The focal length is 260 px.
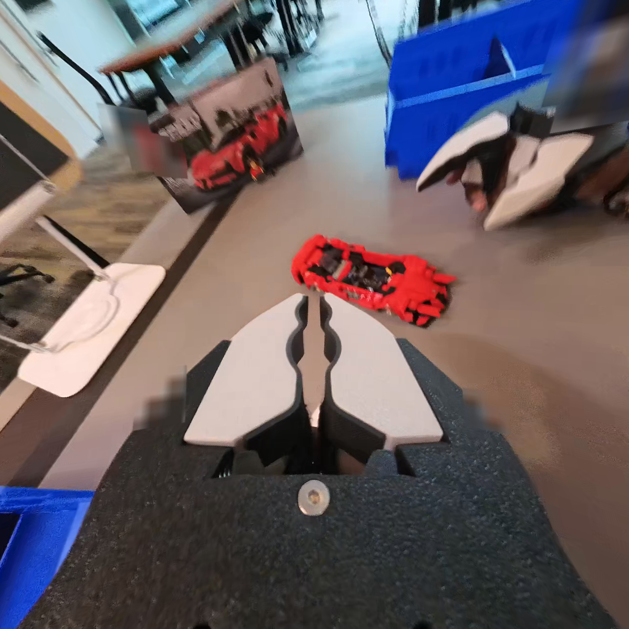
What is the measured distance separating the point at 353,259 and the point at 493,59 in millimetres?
373

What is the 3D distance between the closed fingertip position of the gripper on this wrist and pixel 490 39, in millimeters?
520

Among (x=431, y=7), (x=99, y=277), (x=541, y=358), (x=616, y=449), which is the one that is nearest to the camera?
(x=616, y=449)

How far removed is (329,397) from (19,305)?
286.1 cm

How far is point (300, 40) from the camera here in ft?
10.89

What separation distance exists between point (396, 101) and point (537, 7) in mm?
190

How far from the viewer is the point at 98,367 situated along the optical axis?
357 millimetres

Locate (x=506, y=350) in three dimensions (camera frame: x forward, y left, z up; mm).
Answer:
(229, -167, -31)

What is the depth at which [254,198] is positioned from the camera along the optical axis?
0.49 m

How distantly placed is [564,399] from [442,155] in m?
0.22

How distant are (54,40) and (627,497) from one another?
19.061ft

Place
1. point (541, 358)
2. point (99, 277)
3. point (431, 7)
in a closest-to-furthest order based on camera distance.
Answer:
point (541, 358)
point (99, 277)
point (431, 7)

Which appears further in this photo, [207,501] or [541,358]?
[541,358]

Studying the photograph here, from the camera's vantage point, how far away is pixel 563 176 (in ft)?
0.61

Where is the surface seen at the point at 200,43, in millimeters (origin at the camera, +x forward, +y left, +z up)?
(1813, 780, 1865)

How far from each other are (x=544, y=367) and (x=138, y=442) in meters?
0.27

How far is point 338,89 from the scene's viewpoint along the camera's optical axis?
2.42m

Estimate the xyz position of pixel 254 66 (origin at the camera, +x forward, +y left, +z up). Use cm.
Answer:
(40.8, 9.3, 38.4)

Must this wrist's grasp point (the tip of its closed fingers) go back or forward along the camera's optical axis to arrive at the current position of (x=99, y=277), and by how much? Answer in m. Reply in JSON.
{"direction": "forward", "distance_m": 0.297}

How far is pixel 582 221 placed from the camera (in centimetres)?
27.4

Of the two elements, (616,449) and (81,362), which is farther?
(81,362)

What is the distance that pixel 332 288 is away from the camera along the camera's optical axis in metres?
0.29

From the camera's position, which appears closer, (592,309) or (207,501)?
(207,501)

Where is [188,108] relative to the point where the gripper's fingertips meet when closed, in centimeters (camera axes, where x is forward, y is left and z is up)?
(26.8, 19.6, 31.4)

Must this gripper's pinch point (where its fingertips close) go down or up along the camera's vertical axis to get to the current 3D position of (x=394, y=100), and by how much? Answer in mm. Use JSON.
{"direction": "up", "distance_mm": 361}

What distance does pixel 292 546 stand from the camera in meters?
0.04

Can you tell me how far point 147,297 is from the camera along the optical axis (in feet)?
1.34
